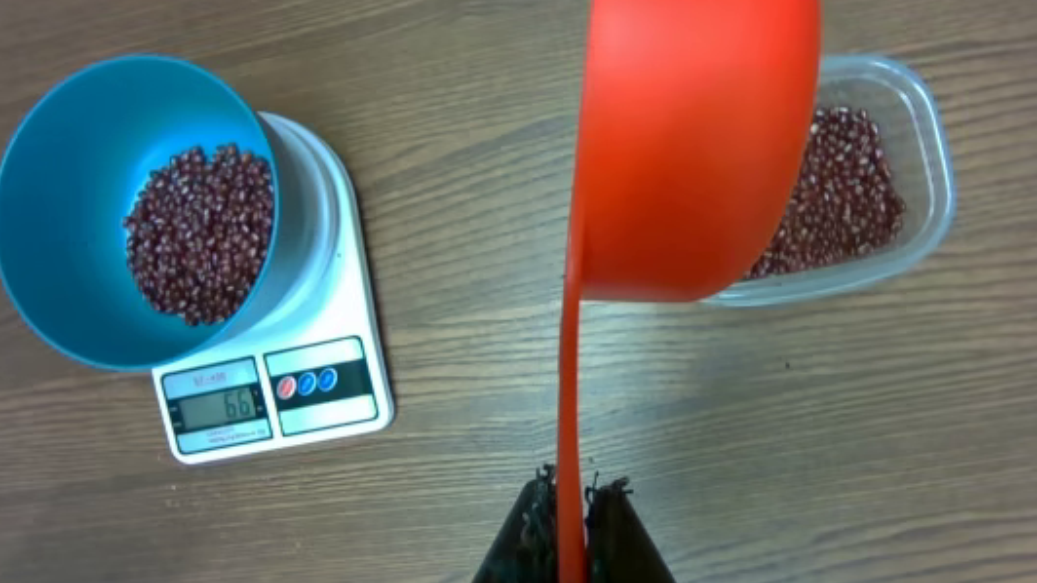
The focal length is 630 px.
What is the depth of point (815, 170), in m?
0.371
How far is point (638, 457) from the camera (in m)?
0.398
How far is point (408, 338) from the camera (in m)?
0.418
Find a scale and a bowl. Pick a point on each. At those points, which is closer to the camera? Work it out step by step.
Scale: pixel (285, 387), depth ≈ 40.6 cm
Bowl: pixel (141, 108), depth ≈ 36.5 cm
Comparison: 36.5 < 40.6
Answer: bowl
